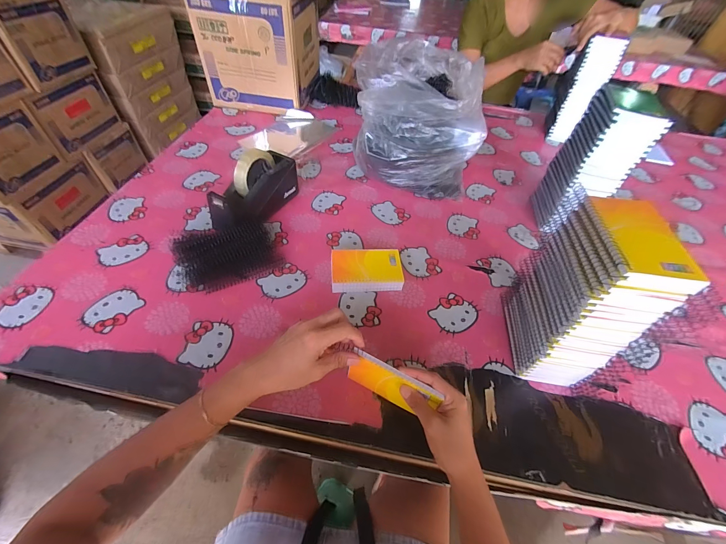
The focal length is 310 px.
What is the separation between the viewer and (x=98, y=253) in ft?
1.940

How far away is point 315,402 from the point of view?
444 millimetres

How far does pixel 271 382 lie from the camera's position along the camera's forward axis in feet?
1.191

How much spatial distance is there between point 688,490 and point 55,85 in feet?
8.322

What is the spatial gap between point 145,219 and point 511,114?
1.252 metres

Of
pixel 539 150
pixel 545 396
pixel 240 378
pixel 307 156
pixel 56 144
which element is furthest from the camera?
pixel 56 144

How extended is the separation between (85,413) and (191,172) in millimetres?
1168

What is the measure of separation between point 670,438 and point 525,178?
2.177ft

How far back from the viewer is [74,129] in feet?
5.310

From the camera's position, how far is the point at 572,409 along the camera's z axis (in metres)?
0.464

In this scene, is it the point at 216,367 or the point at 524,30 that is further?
the point at 524,30

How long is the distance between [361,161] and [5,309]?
71.7cm

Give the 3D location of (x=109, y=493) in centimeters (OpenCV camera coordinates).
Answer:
(-24.2, 21.2, 29.5)

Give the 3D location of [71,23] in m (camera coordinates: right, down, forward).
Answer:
(-1.442, -1.229, 1.530)

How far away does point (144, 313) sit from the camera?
51.9 centimetres

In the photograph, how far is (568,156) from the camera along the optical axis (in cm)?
65.8

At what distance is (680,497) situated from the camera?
409 mm

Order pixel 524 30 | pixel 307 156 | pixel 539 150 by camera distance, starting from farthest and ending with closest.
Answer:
pixel 524 30 > pixel 539 150 > pixel 307 156

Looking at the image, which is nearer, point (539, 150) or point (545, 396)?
point (545, 396)

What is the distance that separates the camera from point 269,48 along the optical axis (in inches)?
34.27

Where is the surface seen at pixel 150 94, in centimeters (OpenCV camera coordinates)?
(-139.5, -117.0, 203.5)

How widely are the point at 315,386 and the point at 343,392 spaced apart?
0.138 feet

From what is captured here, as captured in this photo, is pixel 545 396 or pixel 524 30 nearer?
pixel 545 396
